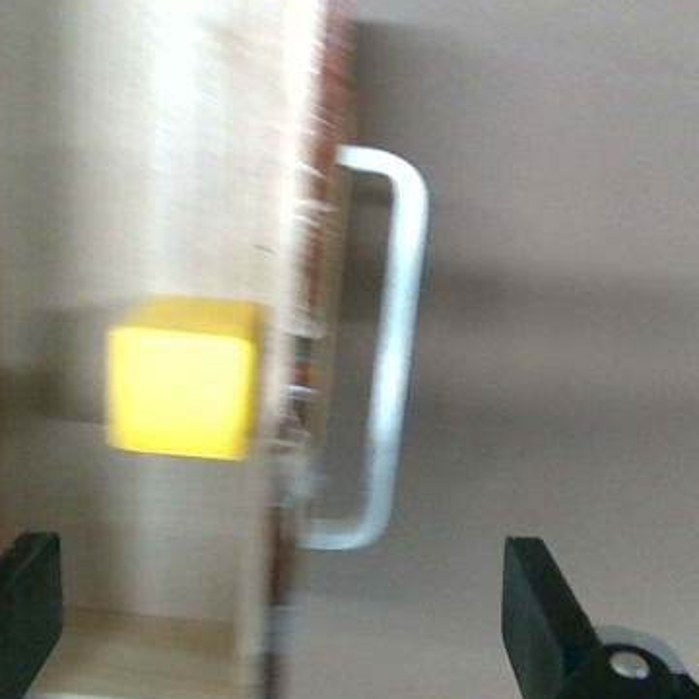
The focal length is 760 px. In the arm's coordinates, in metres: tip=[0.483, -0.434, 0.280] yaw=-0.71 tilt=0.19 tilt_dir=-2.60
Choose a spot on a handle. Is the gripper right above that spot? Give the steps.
Handle: pixel (389, 358)
Going straight down, the gripper lands at: (342, 246)
Error right in the picture ≈ 0.027 m
Error up in the picture ≈ -0.068 m
Picture right, in the arm's axes = (cos(yaw), sin(yaw)) = (cos(-0.71), sin(-0.71)) = (0.758, -0.652)
Picture up, in the arm's axes = (-sin(yaw), cos(yaw)) = (0.652, 0.758)
Move = error right * picture right + error up * picture up = 0.027 * (0.758, -0.652) + (-0.068) * (0.652, 0.758) = (-0.024, -0.069) m
Goal = tip + move = (0.483, -0.434) + (-0.024, -0.069) = (0.459, -0.503) m
Distance to move = sqrt((-0.024)^2 + (-0.069)^2) = 0.073 m
Lined up (within 0.02 m)? 0.073 >= 0.02, so no
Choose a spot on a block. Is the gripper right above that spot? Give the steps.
Block: pixel (181, 377)
Going straight down, the gripper lands at: (342, 246)
Error right in the picture ≈ -0.047 m
Error up in the picture ≈ 0.001 m
Picture right, in the arm's axes = (cos(yaw), sin(yaw)) = (cos(-0.71), sin(-0.71)) = (0.758, -0.652)
Picture up, in the arm's axes = (-sin(yaw), cos(yaw)) = (0.652, 0.758)
Move = error right * picture right + error up * picture up = -0.047 * (0.758, -0.652) + 0.001 * (0.652, 0.758) = (-0.035, 0.031) m
Goal = tip + move = (0.483, -0.434) + (-0.035, 0.031) = (0.448, -0.403) m
Distance to move = sqrt((-0.035)^2 + 0.031^2) = 0.047 m
Lined up (within 0.02 m)? 0.047 >= 0.02, so no
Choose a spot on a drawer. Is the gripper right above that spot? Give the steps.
Drawer: pixel (123, 164)
Going straight down, the gripper lands at: (342, 246)
Error right in the picture ≈ -0.076 m
Error up in the picture ≈ 0.067 m
Picture right, in the arm's axes = (cos(yaw), sin(yaw)) = (cos(-0.71), sin(-0.71)) = (0.758, -0.652)
Picture up, in the arm's axes = (-sin(yaw), cos(yaw)) = (0.652, 0.758)
Move = error right * picture right + error up * picture up = -0.076 * (0.758, -0.652) + 0.067 * (0.652, 0.758) = (-0.014, 0.100) m
Goal = tip + move = (0.483, -0.434) + (-0.014, 0.100) = (0.469, -0.334) m
Distance to move = sqrt((-0.014)^2 + 0.100^2) = 0.101 m
Lined up (within 0.02 m)? 0.101 >= 0.02, so no
